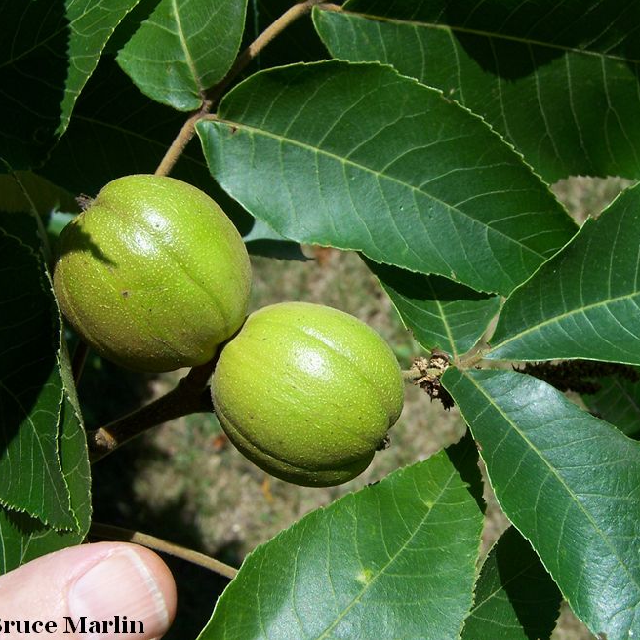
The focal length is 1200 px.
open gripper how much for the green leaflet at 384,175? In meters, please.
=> The green leaflet at 384,175: about 0.037 meters.
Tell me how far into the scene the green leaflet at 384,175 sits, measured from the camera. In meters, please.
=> It's roughly 0.257 meters from the lens.
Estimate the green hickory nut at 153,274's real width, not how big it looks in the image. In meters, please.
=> Close to 0.038 meters.
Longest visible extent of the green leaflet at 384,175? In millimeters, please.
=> I'd say 79 millimeters.
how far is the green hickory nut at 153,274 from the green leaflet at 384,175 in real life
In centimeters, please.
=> It's about 5.4 centimeters.
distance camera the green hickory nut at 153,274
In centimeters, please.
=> About 24.0 centimeters.
